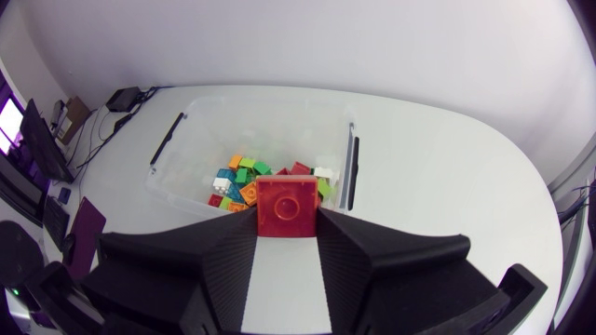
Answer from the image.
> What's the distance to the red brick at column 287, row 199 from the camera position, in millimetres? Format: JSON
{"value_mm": 108}
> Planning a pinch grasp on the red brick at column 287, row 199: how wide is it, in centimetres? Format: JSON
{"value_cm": 3.3}
